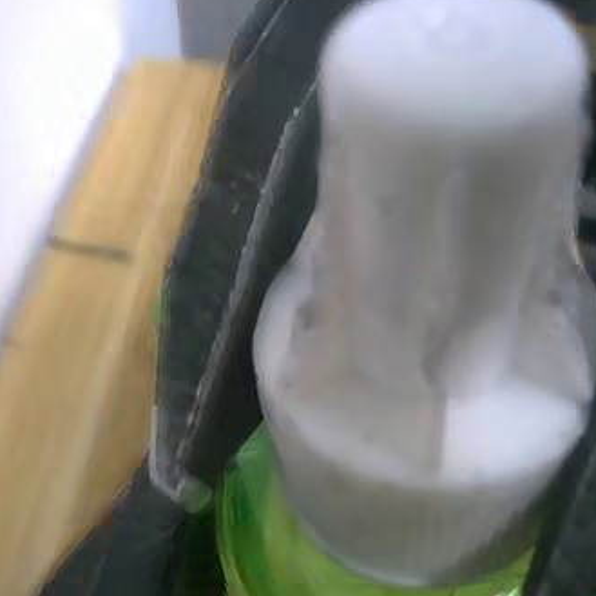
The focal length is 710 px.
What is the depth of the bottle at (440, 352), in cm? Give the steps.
Actual span ≈ 2.9 cm
Endpoints: (258, 321), (595, 380)
Apparent span = √((595 - 258)² + (380 - 321)²) = 342 px
Distance = focal length × actual span / apparent span = 710 × 2.9 / 342 = 6.0 cm
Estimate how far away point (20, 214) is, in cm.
37.2
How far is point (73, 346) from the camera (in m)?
0.344
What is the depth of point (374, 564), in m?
0.065
